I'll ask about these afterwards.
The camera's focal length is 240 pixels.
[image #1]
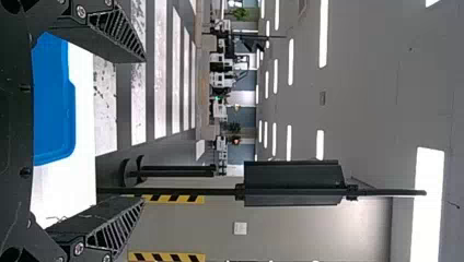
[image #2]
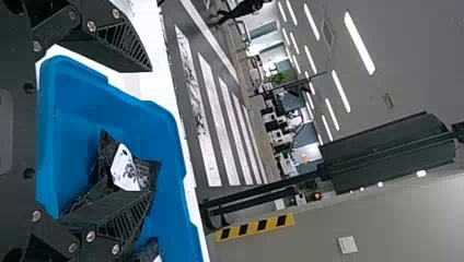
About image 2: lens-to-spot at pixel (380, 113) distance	452 centimeters
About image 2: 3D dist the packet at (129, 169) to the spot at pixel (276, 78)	851 centimeters
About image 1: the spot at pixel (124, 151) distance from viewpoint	238 centimeters
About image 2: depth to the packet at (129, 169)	33 centimeters
